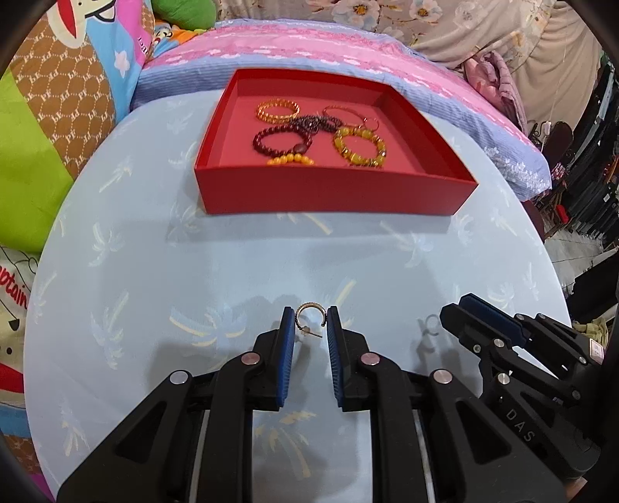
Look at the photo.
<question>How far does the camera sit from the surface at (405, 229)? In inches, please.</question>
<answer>I'd say 7.9 in.</answer>
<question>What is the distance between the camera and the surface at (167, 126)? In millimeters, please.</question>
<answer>Depth: 239 mm.</answer>
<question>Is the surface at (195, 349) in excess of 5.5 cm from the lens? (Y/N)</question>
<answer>Y.</answer>
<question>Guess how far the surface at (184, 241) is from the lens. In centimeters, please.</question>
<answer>About 16.3 cm from the camera.</answer>
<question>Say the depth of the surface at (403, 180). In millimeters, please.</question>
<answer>Depth: 167 mm.</answer>
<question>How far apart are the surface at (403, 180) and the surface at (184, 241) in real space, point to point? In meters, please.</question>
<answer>Close to 0.173 m.</answer>
